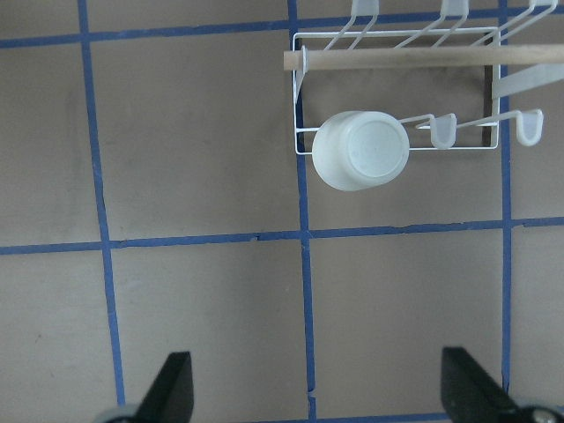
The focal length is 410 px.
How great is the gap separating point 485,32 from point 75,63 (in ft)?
1.52

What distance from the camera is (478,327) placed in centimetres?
49.6

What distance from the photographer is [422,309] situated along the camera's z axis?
1.621ft

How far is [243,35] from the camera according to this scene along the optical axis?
18.18 inches

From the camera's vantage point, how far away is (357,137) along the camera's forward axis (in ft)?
1.04

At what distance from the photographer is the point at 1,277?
0.49 m

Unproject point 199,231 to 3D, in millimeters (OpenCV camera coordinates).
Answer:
(-100, 23, 486)

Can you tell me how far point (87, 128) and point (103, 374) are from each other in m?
0.30

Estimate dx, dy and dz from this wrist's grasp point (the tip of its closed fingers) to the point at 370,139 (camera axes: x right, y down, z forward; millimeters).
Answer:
(55, -113, 156)

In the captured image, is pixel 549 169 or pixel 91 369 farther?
pixel 91 369

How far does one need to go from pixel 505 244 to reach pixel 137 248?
43.6cm

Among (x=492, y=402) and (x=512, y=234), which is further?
(x=512, y=234)

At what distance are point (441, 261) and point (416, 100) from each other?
0.19 meters

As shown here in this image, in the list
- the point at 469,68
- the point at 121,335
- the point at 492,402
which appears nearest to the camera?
the point at 492,402

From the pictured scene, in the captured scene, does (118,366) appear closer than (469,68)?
No

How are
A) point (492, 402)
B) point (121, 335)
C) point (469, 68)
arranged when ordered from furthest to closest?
point (121, 335) > point (469, 68) > point (492, 402)

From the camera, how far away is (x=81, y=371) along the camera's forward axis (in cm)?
50.7

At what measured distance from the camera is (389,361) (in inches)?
19.74

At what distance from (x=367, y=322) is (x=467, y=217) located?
173 millimetres

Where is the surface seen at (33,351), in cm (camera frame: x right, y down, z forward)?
(-30.9, 17.3, 50.5)

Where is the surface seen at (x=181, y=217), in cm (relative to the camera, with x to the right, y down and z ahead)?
(-12.0, 0.7, 48.5)

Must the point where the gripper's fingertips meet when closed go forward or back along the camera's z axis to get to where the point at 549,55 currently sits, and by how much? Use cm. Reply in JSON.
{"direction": "forward", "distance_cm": 13.3}

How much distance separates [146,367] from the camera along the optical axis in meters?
0.51

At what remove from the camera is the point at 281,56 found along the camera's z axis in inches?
18.24

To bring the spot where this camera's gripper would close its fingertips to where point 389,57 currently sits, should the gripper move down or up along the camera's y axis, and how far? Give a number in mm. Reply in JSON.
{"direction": "up", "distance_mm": 168}

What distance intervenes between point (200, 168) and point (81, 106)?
15.4 cm

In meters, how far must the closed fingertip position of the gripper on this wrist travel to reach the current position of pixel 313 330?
0.35
